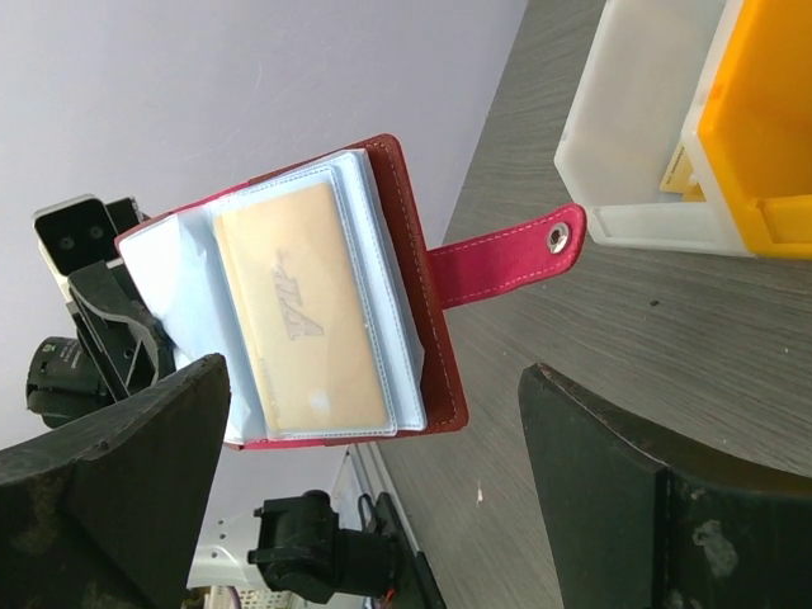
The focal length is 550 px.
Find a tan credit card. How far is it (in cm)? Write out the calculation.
Location: (282, 246)
Edges: (271, 199), (329, 431)
Span in the image = sqrt((329 - 271)^2 + (431 - 199)^2) = 239 px
Real span ≈ 8.2 cm
Distance from the camera = focal length * real span / span in the image = 550 * 8.2 / 239 = 18.9 cm
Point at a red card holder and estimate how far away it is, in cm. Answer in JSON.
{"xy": [458, 273], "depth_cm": 18.1}
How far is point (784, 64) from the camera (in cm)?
23.0
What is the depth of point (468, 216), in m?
0.685
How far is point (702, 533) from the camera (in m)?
0.064
